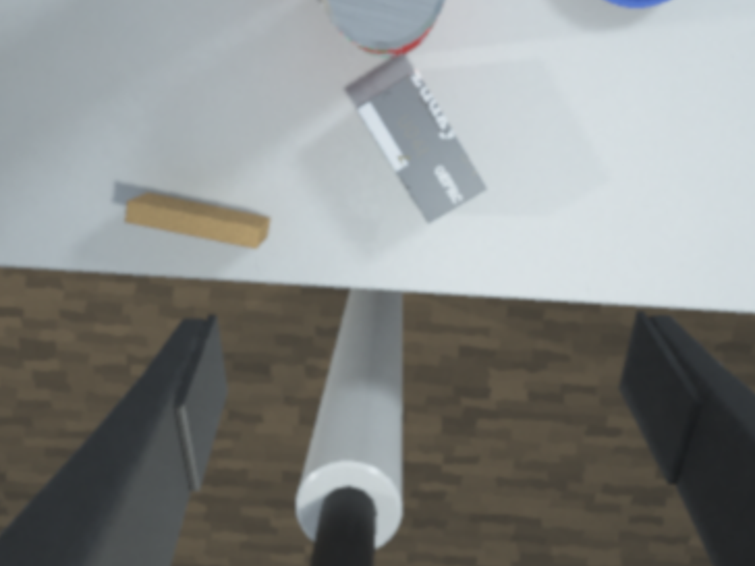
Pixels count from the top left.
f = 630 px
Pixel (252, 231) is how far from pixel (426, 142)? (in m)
0.14 m
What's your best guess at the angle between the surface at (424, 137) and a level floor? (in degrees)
0°
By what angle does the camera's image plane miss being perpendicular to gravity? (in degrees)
18°
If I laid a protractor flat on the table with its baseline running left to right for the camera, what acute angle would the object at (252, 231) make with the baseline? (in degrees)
11°
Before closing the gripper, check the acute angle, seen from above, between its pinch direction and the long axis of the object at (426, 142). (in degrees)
58°
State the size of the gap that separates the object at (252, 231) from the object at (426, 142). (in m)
0.11 m
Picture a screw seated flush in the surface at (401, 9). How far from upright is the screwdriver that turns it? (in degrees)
0°
